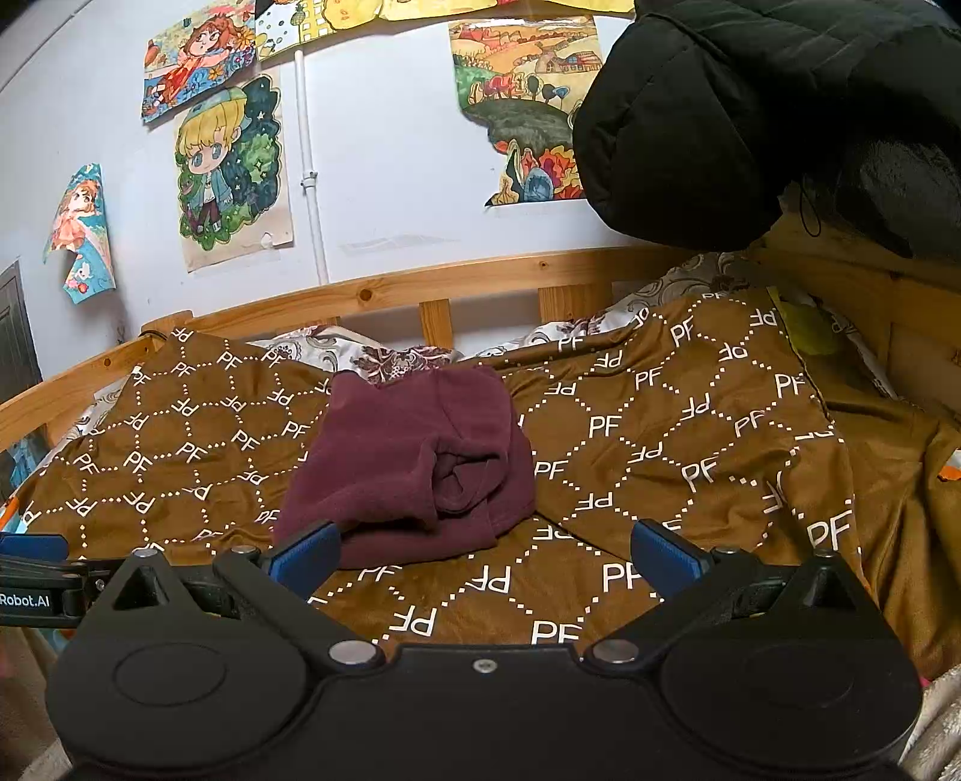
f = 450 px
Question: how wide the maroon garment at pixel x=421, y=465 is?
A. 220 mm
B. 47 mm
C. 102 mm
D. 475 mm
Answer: A. 220 mm

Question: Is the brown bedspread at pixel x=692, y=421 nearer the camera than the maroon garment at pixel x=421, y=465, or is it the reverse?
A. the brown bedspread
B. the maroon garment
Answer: B. the maroon garment

